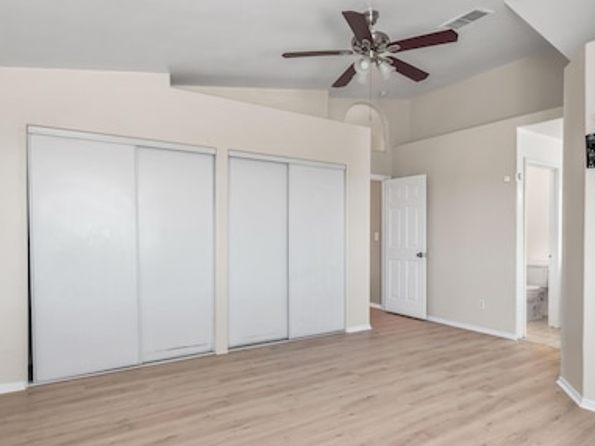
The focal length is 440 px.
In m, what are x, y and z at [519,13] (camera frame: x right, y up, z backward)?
(1.80, 1.70, -3.37)

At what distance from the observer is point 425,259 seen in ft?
19.0

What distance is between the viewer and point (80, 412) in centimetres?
323

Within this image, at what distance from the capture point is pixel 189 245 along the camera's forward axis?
4.38m

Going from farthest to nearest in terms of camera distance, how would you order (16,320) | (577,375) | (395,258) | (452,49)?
(395,258), (452,49), (16,320), (577,375)

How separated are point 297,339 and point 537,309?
11.2 feet

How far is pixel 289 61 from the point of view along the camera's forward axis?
441 cm

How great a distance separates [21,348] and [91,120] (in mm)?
1905

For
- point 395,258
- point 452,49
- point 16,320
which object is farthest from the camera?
point 395,258

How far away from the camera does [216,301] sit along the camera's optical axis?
449 cm

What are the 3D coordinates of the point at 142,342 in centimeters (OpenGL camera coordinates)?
(-137, -109, -420)

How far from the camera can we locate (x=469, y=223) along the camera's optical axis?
523cm

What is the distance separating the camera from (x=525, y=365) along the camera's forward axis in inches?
148

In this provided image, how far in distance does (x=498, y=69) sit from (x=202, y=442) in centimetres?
504

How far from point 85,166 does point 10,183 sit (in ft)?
1.73

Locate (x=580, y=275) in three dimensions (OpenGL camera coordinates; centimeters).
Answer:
(208, -38, -297)

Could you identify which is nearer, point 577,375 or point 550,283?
point 577,375

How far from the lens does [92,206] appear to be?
3.99 metres

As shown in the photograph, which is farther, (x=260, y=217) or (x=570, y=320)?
(x=260, y=217)

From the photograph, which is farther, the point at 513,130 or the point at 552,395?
the point at 513,130

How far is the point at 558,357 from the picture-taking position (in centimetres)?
391

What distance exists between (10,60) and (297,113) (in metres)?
2.71

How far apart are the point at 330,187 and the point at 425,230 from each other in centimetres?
157
